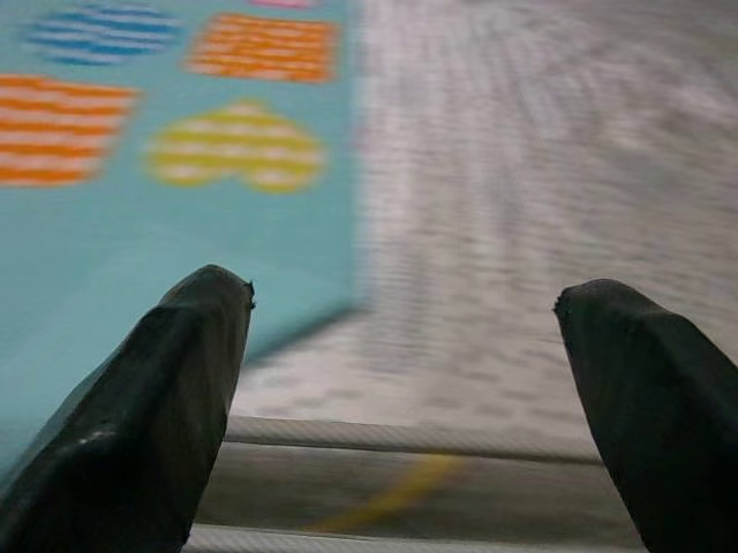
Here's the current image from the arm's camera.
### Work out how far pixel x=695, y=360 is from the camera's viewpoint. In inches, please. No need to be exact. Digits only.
3

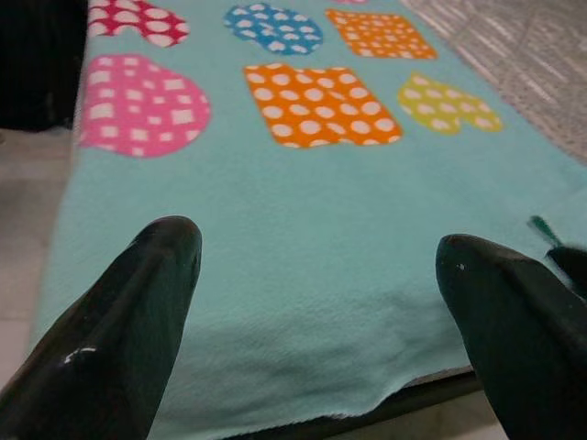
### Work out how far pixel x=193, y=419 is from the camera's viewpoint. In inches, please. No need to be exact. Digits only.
9

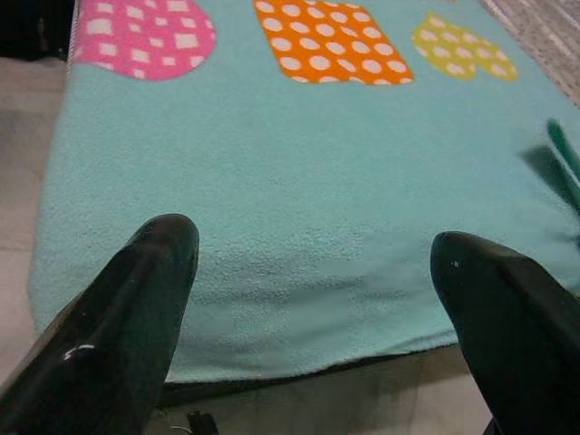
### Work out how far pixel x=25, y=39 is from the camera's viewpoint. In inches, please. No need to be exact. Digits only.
31

